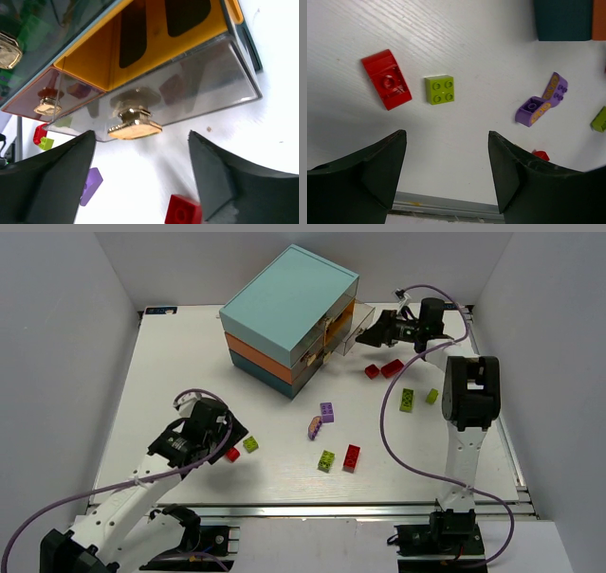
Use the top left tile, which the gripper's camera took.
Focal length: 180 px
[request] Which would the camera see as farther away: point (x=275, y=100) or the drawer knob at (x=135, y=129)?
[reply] Point (x=275, y=100) sits farther back.
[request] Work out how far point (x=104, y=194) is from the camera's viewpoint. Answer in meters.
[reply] 0.301 m.
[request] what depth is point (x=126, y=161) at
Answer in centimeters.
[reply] It's roughly 29.2 cm from the lens.
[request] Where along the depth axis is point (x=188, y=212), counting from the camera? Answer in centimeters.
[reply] The camera is 18.6 cm from point (x=188, y=212).
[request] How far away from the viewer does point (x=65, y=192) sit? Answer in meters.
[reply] Estimated at 0.098 m.
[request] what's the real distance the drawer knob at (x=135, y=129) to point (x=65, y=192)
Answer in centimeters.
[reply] The distance is about 5.4 cm.
